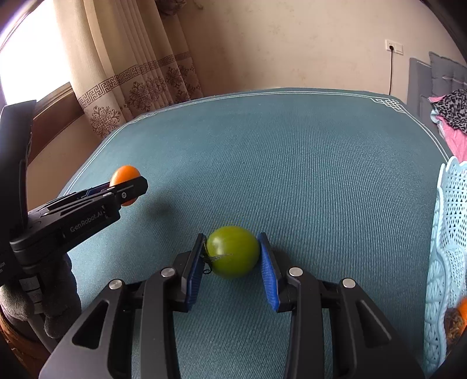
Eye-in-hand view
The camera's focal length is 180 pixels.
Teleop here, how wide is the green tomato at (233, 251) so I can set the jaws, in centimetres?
My estimate is 3.1 cm.
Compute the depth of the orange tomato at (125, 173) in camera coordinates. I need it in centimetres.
Estimated at 16.0 cm.
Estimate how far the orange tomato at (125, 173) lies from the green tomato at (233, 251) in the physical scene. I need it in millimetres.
It comes to 137 mm.
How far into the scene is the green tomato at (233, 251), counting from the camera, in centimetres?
Looks like 9.7 cm.
